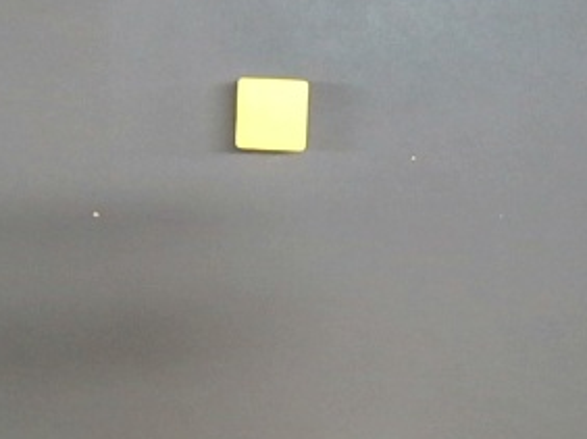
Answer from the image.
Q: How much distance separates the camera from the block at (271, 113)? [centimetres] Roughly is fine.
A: roughly 56 cm
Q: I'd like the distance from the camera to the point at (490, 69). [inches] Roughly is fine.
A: roughly 24 in
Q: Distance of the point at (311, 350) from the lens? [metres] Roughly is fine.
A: roughly 0.64 m
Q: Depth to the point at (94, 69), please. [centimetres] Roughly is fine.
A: roughly 60 cm
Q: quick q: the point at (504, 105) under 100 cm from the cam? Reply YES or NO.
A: YES
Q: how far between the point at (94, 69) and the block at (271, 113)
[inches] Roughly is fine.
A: roughly 6 in
